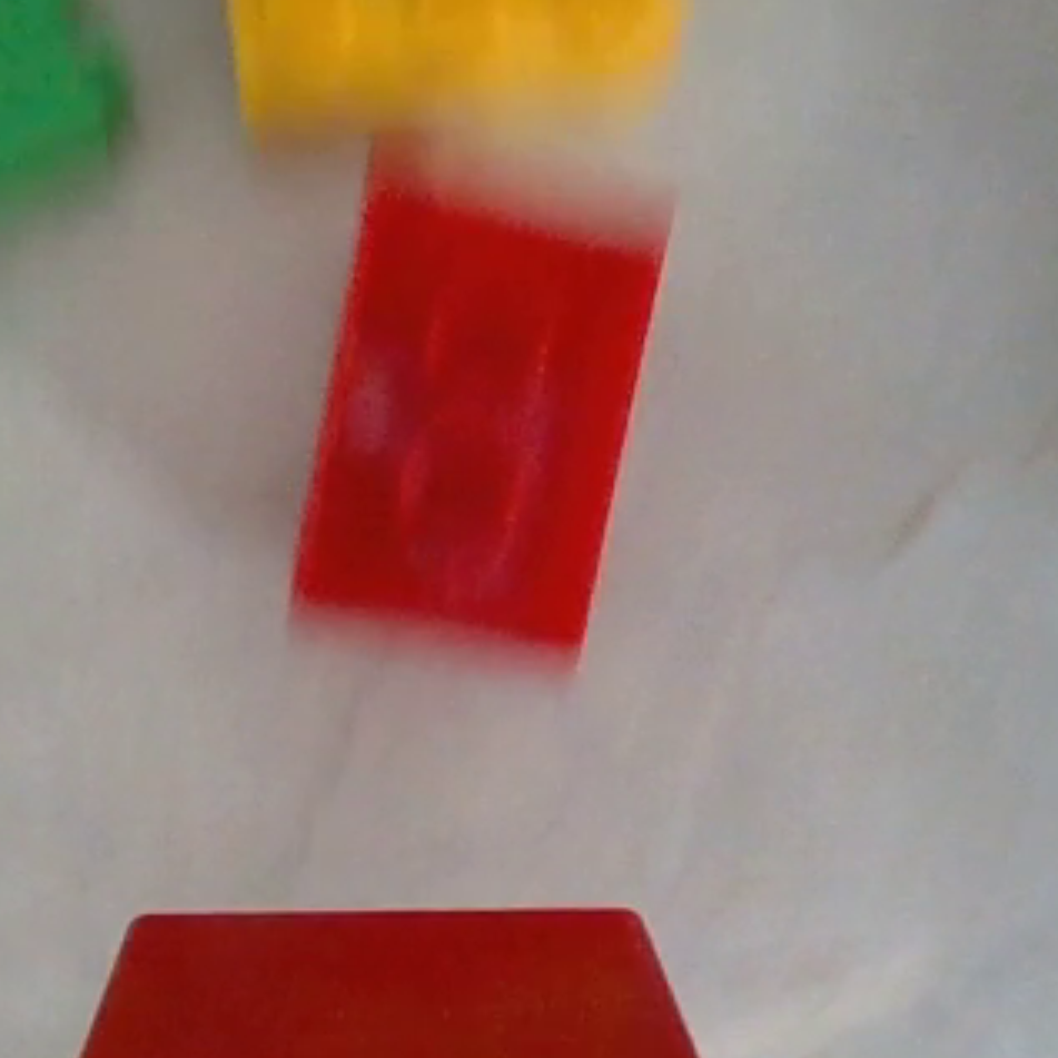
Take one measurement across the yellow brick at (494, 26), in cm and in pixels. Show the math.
Actual size ≈ 4.7 cm
Edges: (231, 26), (679, 26)
Size in pixels = 679 − 231 = 448 px
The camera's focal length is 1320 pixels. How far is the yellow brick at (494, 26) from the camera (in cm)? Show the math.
Distance = focal length × actual size / size in pixels = 1320 × 4.7 / 448 = 13.8 cm
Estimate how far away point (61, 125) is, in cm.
13.6
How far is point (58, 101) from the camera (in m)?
0.136
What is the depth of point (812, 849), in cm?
17.0
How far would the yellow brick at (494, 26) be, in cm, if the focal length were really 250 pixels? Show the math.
Distance = focal length × actual size / size in pixels = 250 × 4.7 / 448 = 2.6 cm
